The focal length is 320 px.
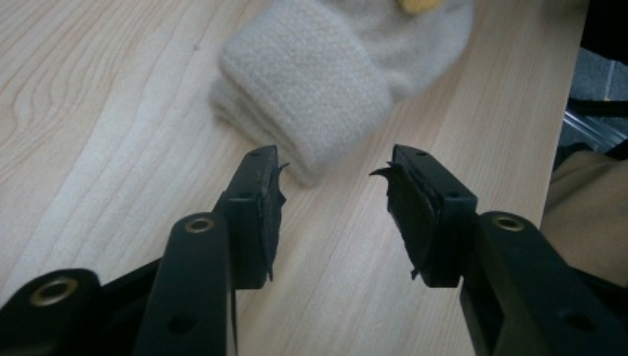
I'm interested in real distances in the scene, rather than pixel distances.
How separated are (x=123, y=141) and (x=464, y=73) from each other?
0.218m

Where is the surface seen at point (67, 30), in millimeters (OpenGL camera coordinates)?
(-135, 81, -175)

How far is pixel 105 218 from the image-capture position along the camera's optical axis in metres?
0.150

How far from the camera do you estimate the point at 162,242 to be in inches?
5.96

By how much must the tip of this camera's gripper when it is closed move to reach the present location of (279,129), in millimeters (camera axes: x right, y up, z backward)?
(-21, 18, -44)

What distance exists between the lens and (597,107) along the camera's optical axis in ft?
3.227

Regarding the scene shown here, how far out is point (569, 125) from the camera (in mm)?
1006

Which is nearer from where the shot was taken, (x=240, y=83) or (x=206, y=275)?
(x=206, y=275)

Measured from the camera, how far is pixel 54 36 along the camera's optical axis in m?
0.172

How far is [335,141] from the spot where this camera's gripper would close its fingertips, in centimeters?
4.8

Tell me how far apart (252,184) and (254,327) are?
0.094m

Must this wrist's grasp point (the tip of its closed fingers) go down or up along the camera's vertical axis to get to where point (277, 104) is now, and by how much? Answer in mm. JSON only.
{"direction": "up", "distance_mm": 28}

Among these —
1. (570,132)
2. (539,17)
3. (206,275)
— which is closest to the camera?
(206,275)

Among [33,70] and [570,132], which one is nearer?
[33,70]

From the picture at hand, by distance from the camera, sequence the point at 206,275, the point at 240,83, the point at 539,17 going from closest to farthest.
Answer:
the point at 206,275, the point at 240,83, the point at 539,17

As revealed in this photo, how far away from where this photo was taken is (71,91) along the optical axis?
0.165m

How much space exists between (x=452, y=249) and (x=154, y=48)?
186 millimetres

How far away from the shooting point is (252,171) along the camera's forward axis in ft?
0.301

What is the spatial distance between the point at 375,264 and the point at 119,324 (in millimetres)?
130

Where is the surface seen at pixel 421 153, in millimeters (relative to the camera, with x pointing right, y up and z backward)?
(34, 8, -101)

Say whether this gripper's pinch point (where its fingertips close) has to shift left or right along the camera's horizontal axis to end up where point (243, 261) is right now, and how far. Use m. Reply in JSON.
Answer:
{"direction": "left", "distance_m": 0.022}

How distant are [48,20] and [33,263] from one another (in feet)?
0.427

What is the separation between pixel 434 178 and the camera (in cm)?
8.6

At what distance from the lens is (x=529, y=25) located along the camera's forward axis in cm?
25.5

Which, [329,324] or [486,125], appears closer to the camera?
[329,324]

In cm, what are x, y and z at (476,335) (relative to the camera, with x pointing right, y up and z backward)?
(3.6, -3.5, -7.1)

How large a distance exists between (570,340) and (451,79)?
0.205 meters
